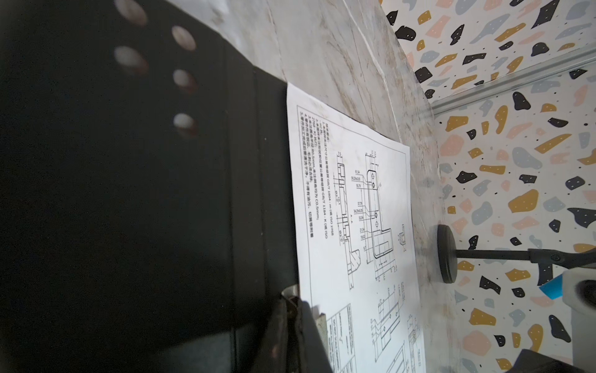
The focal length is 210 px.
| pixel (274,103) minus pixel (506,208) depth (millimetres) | -418 |
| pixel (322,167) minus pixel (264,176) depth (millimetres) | 38 |
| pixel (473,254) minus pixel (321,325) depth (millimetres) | 301 |
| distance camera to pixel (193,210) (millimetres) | 70 |
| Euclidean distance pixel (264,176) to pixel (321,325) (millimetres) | 84 |
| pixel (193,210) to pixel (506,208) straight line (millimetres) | 733 |
